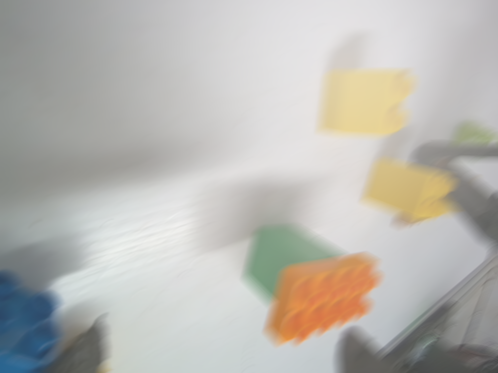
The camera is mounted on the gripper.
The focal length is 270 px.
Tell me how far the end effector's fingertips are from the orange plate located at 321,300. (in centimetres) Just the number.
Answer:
5.1
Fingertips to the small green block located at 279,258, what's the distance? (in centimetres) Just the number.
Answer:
6.3
